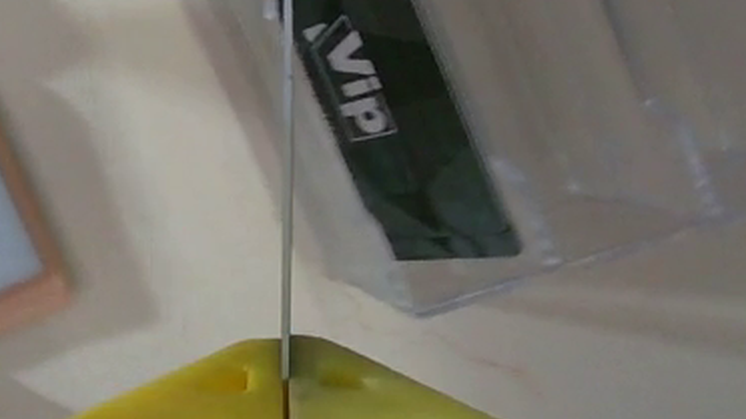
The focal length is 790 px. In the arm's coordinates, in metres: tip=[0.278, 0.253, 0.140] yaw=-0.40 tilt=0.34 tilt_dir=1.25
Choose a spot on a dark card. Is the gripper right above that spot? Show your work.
Dark card: pixel (398, 109)
Going straight down, the gripper lands at: (296, 161)
Error right in the image ≈ 0.023 m
Error up in the image ≈ 0.021 m
Image right, in the arm's axes = (cos(yaw), sin(yaw)) = (cos(-0.40), sin(-0.40)) = (0.921, -0.389)
Image up, in the arm's axes = (-sin(yaw), cos(yaw)) = (0.389, 0.921)
Move = error right * image right + error up * image up = 0.023 * (0.921, -0.389) + 0.021 * (0.389, 0.921) = (0.029, 0.010) m
Target = tip + move = (0.278, 0.253) + (0.029, 0.010) = (0.307, 0.263) m
Length of the move = sqrt(0.029^2 + 0.010^2) = 0.031 m
Lined up (within 0.02 m)? 0.031 >= 0.02, so no
